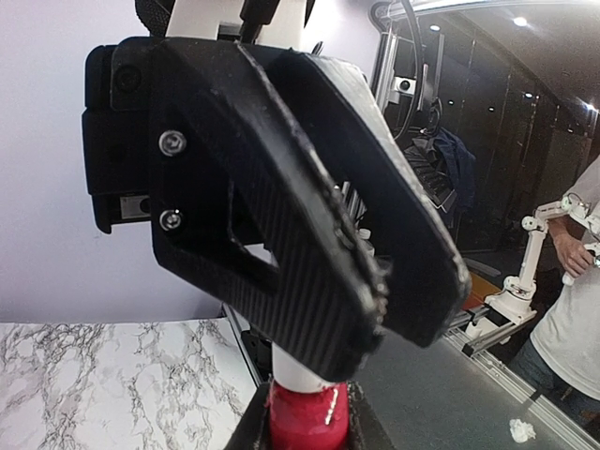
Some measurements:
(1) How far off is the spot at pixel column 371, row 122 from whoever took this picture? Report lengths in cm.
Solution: approx. 6.1 cm
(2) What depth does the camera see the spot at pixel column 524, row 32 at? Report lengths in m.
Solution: approx. 2.372 m
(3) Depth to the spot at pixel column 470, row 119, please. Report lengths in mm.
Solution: approx. 3074 mm
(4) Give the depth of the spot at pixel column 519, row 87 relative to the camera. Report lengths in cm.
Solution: approx. 312.4 cm
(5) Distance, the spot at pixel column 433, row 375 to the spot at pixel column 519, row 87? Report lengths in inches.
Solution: approx. 162.3 in
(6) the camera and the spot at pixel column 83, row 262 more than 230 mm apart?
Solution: yes
